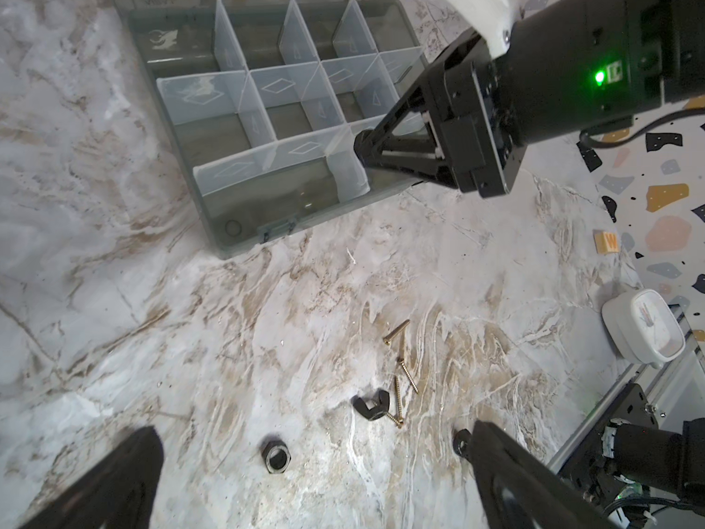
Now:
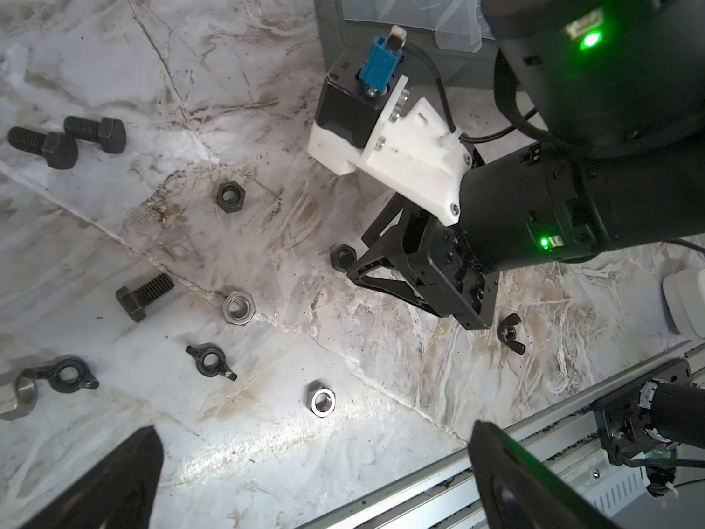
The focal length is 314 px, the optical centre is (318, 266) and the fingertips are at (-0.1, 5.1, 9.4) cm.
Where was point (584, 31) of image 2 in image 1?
out of view
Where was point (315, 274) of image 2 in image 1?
[249, 486]
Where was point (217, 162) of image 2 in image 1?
[111, 412]
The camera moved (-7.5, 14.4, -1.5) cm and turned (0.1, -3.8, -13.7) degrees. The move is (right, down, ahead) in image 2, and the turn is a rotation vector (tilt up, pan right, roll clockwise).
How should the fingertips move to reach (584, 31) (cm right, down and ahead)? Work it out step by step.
Same point in image 1: out of view, so can't triangulate
Estimated depth ≈ 8.0 cm
Right of the camera ≈ 6.8 cm
Down from the camera ≈ -5.6 cm
From the fingertips = (right, down, depth) - fingertips = (6.8, -5.6, 8.0) - (-0.1, 5.1, 9.4) = (6.9, -10.7, -1.4) cm
Would closing now pinch that exact spot? no
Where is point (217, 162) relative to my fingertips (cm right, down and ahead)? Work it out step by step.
Same point in image 1: (111, 412)
Lens distortion: small, but non-square pixels can throw off triangulation
Estimated depth ≈ 25.8 cm
Right of the camera ≈ -8.2 cm
Down from the camera ≈ -8.0 cm
From the fingertips = (right, down, depth) - fingertips = (-8.2, -8.0, 25.8) - (-0.1, 5.1, 9.4) = (-8.1, -13.1, 16.4) cm
Would closing now pinch that exact spot? no
